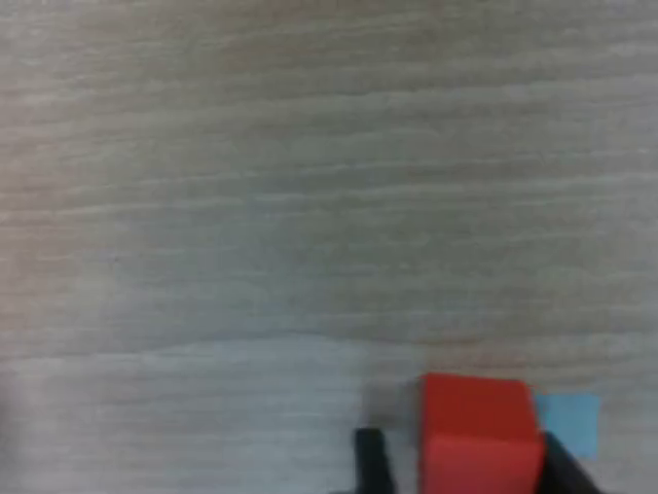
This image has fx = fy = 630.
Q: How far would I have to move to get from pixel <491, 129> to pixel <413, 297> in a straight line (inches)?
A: 1.7
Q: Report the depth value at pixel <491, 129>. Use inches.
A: 5.4
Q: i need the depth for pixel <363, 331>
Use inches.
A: 6.3
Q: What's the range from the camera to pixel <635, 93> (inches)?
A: 5.2
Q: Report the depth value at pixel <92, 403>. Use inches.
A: 7.0
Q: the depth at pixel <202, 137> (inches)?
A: 5.8
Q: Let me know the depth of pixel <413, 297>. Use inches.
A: 6.1
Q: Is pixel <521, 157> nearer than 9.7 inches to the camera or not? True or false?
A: True.
